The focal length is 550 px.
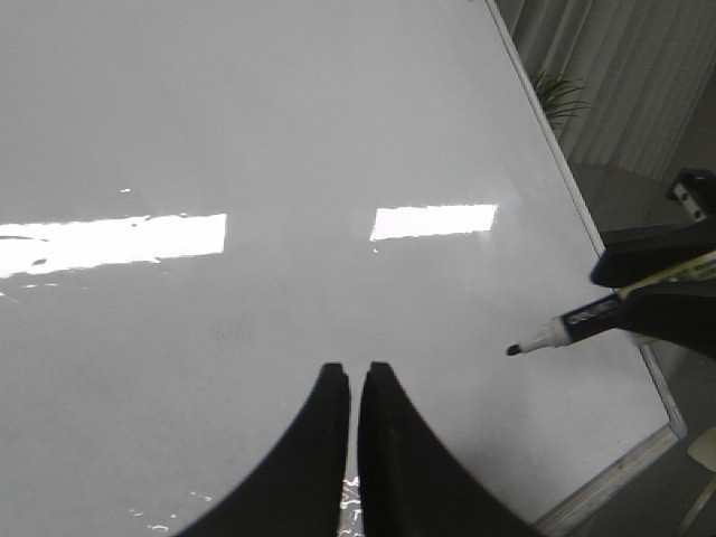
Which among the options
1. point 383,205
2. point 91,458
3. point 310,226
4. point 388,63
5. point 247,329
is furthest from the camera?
point 388,63

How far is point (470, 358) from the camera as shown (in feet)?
1.311

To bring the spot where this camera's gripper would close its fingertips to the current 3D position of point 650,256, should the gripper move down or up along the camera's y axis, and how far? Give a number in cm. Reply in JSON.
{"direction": "up", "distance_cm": 2.8}

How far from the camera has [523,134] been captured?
0.598 m

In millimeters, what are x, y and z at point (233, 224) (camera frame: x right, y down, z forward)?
(-71, -12, 311)

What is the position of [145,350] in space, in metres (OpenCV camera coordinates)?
(-0.099, 0.049, 0.258)

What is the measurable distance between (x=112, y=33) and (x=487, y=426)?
0.339 m

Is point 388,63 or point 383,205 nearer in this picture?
point 383,205

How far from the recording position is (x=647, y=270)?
256mm

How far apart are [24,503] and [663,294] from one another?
10.61 inches

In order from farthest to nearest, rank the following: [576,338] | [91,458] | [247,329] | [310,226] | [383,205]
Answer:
1. [383,205]
2. [310,226]
3. [247,329]
4. [576,338]
5. [91,458]

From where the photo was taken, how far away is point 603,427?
483 millimetres

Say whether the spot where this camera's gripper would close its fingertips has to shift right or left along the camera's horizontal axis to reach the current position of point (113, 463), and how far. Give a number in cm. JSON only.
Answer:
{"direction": "left", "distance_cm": 10.2}

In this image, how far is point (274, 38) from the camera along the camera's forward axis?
1.249ft

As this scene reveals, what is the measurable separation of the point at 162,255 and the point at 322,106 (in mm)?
167

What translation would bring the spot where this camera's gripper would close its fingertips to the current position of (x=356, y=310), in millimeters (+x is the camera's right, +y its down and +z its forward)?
(-1, 7, 230)

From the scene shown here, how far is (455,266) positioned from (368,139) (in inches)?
4.64

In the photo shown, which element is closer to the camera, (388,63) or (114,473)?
(114,473)

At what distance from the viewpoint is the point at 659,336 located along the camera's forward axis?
0.797 feet

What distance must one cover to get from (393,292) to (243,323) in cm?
11.6

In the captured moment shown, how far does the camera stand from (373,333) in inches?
13.68

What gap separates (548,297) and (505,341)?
0.095 m

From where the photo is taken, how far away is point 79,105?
0.916 ft

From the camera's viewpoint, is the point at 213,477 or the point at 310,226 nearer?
the point at 213,477

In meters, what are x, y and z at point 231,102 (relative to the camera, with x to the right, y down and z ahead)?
(-0.078, -0.088, 0.339)

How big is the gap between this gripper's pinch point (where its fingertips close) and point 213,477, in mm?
171

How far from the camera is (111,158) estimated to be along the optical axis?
280mm
